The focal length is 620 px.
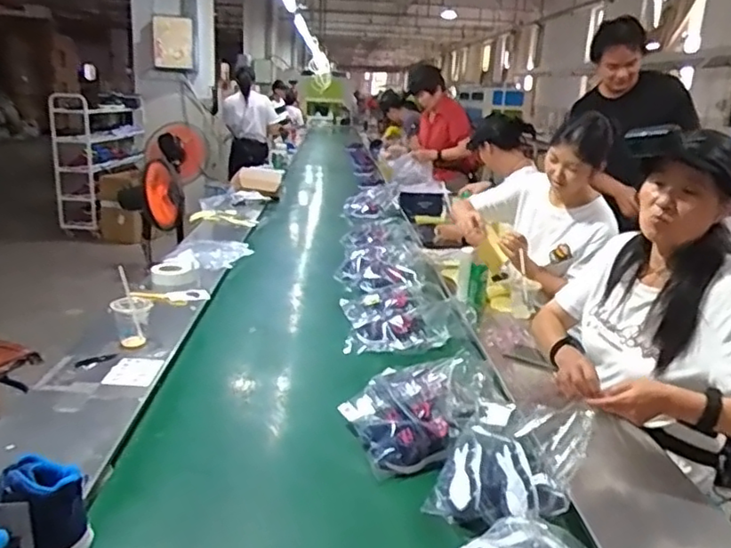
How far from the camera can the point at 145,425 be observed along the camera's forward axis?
49.05 inches

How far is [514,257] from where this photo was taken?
2.037 metres

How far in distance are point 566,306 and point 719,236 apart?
1.169ft

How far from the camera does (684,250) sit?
4.114ft

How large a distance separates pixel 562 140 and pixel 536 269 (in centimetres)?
46.3

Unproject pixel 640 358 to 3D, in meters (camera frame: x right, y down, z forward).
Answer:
(0.559, 0.171, 1.252)

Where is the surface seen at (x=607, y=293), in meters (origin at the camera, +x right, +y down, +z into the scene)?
(0.532, 0.042, 1.354)

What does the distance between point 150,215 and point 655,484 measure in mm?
2317

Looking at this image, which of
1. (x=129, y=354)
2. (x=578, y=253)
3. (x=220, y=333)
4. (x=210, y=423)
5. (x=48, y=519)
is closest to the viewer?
(x=48, y=519)

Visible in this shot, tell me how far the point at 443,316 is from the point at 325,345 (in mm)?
346

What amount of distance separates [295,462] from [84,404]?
1.468ft

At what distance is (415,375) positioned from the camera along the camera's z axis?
4.398ft

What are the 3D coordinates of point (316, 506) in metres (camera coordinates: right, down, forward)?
(-0.089, 0.420, 1.113)

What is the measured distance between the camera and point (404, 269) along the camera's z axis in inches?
84.89

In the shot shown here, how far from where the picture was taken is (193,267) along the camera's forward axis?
218.3 cm

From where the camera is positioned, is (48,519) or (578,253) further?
(578,253)

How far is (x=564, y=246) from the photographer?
2.023 m

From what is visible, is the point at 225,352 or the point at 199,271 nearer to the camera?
the point at 225,352

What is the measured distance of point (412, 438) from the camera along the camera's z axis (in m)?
1.155

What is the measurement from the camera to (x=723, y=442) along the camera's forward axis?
1.289 m

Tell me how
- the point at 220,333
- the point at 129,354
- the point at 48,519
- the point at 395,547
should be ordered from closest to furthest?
the point at 48,519 < the point at 395,547 < the point at 129,354 < the point at 220,333

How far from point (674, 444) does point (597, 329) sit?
276 millimetres

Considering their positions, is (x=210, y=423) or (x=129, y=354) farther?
(x=129, y=354)
